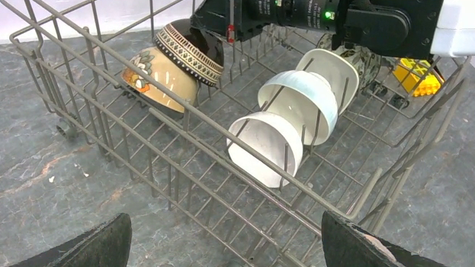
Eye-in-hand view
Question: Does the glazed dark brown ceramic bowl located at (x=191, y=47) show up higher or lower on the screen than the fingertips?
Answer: The glazed dark brown ceramic bowl located at (x=191, y=47) is higher in the image.

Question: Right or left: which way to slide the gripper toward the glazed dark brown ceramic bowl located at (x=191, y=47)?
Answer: Left for the glazed dark brown ceramic bowl located at (x=191, y=47).

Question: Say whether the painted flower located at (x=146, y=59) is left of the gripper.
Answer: yes

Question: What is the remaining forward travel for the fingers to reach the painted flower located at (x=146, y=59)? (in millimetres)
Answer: 323 millimetres more.

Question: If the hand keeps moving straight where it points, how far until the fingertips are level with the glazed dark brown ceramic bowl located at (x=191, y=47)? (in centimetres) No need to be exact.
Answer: About 35 centimetres, forward only.

